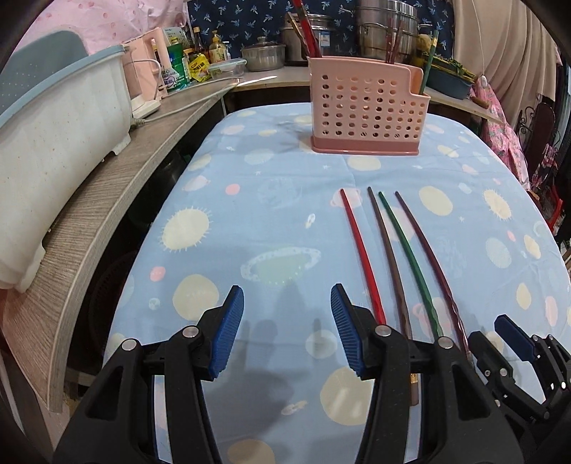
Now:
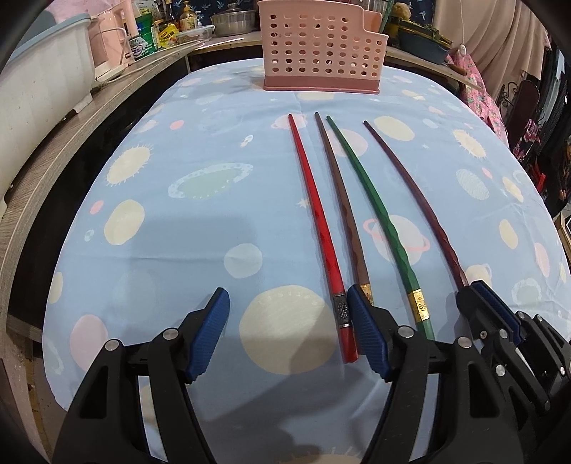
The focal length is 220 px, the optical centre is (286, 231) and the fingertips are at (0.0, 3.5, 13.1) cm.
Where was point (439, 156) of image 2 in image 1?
[472, 228]
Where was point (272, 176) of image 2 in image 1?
[338, 264]
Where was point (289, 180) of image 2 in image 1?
[352, 269]
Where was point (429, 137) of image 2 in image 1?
[464, 207]
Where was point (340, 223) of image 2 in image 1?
[395, 311]
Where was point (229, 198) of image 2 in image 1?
[303, 285]
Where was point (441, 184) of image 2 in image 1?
[473, 260]
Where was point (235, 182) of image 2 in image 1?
[306, 269]
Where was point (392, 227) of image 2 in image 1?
[433, 309]
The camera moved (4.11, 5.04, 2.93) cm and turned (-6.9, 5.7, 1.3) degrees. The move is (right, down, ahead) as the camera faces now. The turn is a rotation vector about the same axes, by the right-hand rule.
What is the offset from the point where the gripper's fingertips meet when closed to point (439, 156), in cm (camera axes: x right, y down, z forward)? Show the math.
Same point in image 1: (472, 228)
Lens distortion: too large to triangulate
Depth by eye ≈ 19.5 cm
Right of the camera ≈ 17.5 cm
Down from the camera ≈ -8.5 cm
Offset = (right, down, depth) − fingertips = (17.5, -8.5, 19.5) − (0.0, 3.5, 13.1) = (17.5, -12.0, 6.4) cm
Would closing now pinch that exact spot? no
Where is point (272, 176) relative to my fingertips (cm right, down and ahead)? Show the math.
Same point in image 1: (338, 264)
Lens distortion: small
With the camera's turn undone = (338, 264) rotated by (6.9, -5.7, -1.3) degrees = (315, 236)
Shift in y = 236 − 176 = 60 px
Pixels from centre = 236 − 231 = 5 px
Depth = (focal length × move down − pixels from centre × move ahead) / shift = (220 × 5.04 − 5 × 2.93) / 60 = (1108.8 − 14.65) / 60 = 1094.15 / 60 = 18.2 cm
Right of the camera = (x − centre x) × depth / focal length = (272 − 286) × 18.2 / 220 = -1.2 cm
Down from the camera = (y − centre y) × depth / focal length = (176 − 231) × 18.2 / 220 = -4.5 cm
Offset = (right, down, depth) − fingertips = (-1.2, -4.5, 18.2) − (0.0, 3.5, 13.1) = (-1.2, -8.0, 5.1) cm
Would closing now pinch that exact spot? no
